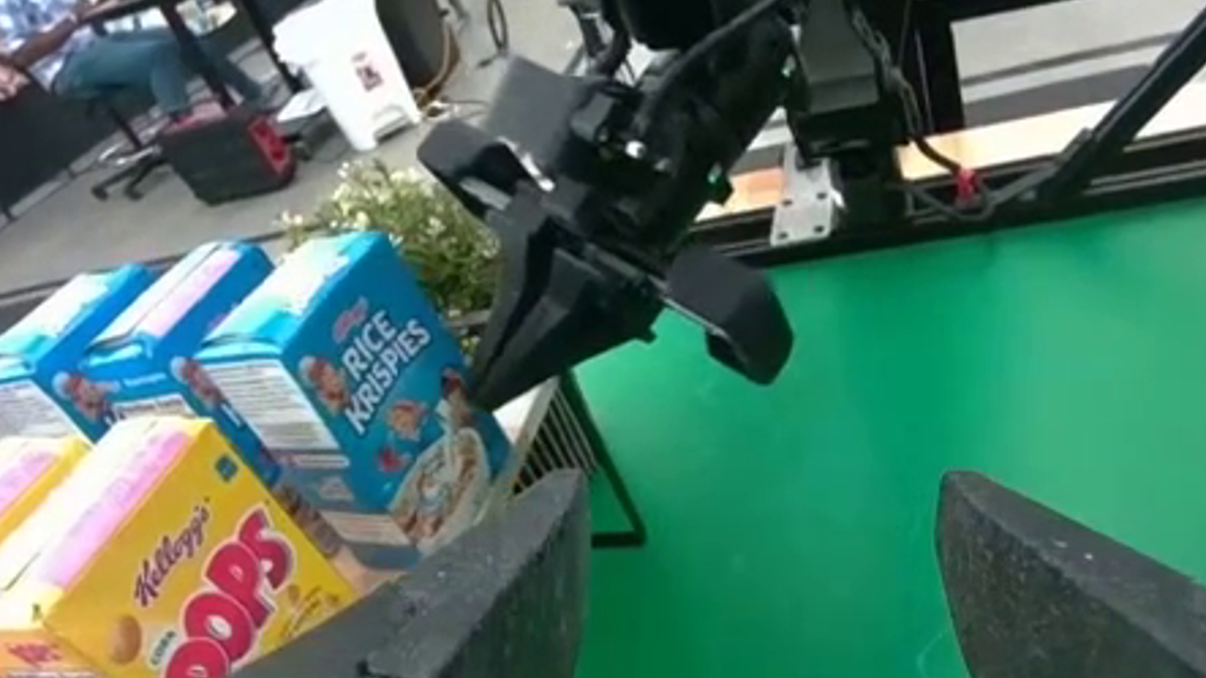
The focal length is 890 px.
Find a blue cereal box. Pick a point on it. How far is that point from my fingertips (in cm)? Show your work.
Where the fingertips would meet: pixel (767, 509), depth ≈ 11.0 cm
Blue cereal box: pixel (330, 358), depth ≈ 30.2 cm
Forward = object depth - fingertip depth = 30.2 - 11.0 = 19.2 cm
Right of the fingertips ≈ -13.2 cm
Down from the fingertips ≈ -1.8 cm
Total distance = √(forward² + right² + down²) = √(19.2² + (-13.2)² + (-1.8)²) = 23.4 cm
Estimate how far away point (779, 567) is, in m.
0.492
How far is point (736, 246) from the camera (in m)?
0.752
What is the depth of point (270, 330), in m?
0.293
